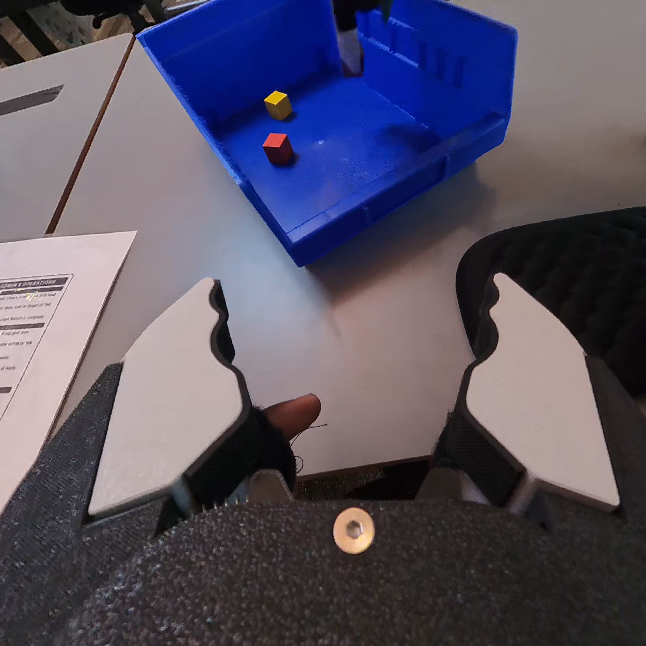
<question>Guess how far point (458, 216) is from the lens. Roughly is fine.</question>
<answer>11 inches</answer>
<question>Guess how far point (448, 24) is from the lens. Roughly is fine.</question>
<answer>9 inches</answer>
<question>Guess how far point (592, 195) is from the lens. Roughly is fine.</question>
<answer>10 inches</answer>
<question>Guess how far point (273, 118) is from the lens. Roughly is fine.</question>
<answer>15 inches</answer>
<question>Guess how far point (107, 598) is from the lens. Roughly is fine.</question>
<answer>2 inches</answer>
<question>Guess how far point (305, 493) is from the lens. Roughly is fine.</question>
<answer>9 inches</answer>
